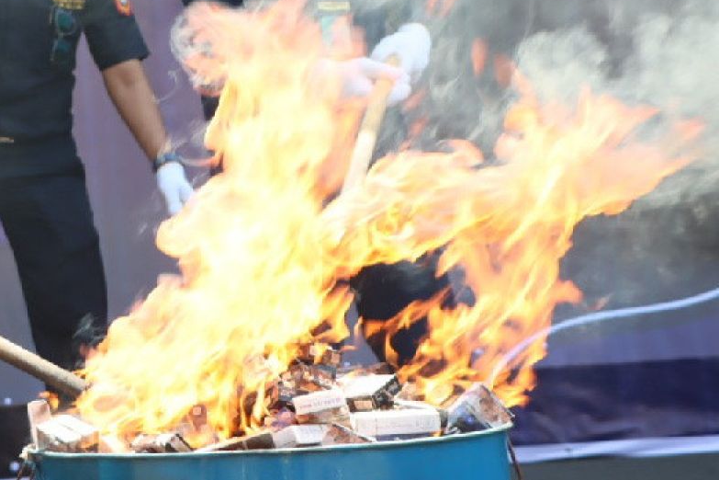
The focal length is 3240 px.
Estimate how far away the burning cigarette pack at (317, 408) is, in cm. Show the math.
Edge pixels: (292, 407), (348, 404)
Actual size ≈ 10.6 cm
Apparent size = sqrt((348 - 292)^2 + (407 - 404)^2) = 56 px
Distance = focal length * actual size / apparent size = 3240 * 10.6 / 56 = 613.3 cm
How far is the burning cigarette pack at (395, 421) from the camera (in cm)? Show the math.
Edge pixels: (350, 427), (441, 419)
Actual size ≈ 17.3 cm
Apparent size = sqrt((441 - 350)^2 + (427 - 419)^2) = 91 px
Distance = focal length * actual size / apparent size = 3240 * 17.3 / 91 = 616.0 cm
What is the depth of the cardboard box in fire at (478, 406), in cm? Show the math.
Edge pixels: (445, 427), (513, 416)
Actual size ≈ 13.2 cm
Apparent size = sqrt((513 - 445)^2 + (427 - 416)^2) = 69 px
Distance = focal length * actual size / apparent size = 3240 * 13.2 / 69 = 619.8 cm
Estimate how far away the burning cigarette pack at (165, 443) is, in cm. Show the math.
Edge pixels: (130, 445), (188, 442)
Actual size ≈ 11.0 cm
Apparent size = sqrt((188 - 130)^2 + (445 - 442)^2) = 58 px
Distance = focal length * actual size / apparent size = 3240 * 11.0 / 58 = 614.5 cm
